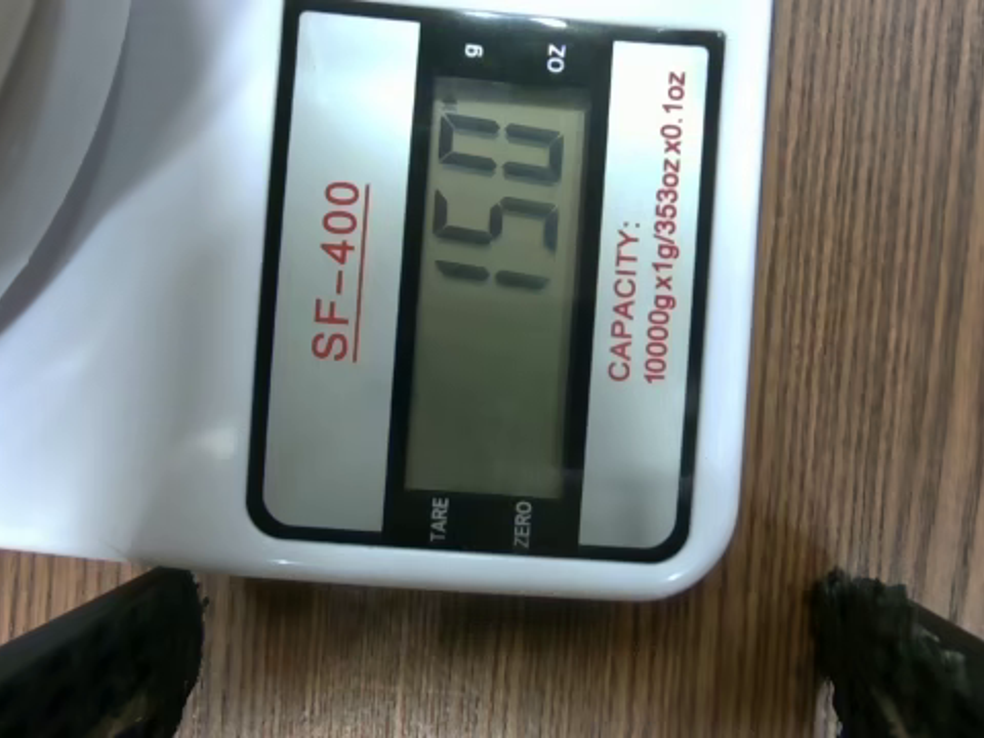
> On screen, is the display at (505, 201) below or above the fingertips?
Above
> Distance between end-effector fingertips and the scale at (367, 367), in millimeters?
Roughly 41 mm
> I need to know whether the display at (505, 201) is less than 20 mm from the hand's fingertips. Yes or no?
No
